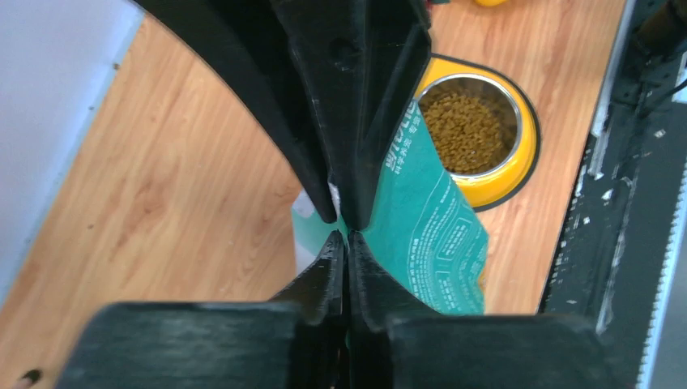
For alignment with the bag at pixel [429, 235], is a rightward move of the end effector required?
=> Yes.
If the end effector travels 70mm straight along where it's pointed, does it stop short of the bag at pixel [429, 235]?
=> No.
